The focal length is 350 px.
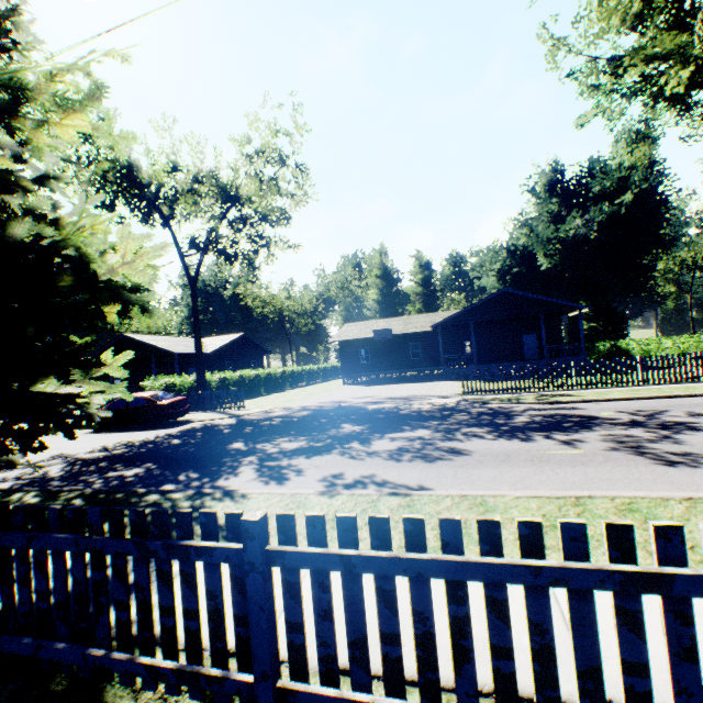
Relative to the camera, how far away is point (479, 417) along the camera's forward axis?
11.3 m

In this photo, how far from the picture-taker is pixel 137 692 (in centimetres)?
246

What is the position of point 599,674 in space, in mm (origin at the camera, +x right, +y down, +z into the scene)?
(1191, 1556, 1690)

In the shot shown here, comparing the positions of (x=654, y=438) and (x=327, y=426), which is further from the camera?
(x=327, y=426)

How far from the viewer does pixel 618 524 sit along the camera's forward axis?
1.67 metres

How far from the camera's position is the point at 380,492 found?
18.1 ft

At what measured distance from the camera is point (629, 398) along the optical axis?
39.9 ft

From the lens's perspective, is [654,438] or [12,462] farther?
[654,438]

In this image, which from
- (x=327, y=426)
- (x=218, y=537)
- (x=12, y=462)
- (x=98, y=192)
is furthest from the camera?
(x=98, y=192)

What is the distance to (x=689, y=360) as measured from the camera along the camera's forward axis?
576 inches

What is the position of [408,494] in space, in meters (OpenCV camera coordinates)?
(0.86, 2.17, 5.33)

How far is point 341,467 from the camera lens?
743cm

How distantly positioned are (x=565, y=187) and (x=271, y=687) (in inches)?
1999

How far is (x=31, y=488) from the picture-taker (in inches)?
302

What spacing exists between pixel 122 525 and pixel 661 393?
619 inches

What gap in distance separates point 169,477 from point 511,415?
979cm

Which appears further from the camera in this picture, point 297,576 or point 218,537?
point 218,537

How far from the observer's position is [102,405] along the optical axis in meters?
23.2

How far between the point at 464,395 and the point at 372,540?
52.0 feet

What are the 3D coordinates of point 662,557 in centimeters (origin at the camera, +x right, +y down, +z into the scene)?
(144, 95, 162)

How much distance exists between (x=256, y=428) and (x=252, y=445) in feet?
9.57

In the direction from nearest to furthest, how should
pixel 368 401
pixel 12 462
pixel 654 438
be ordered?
pixel 12 462 → pixel 654 438 → pixel 368 401

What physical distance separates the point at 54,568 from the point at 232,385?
28082mm
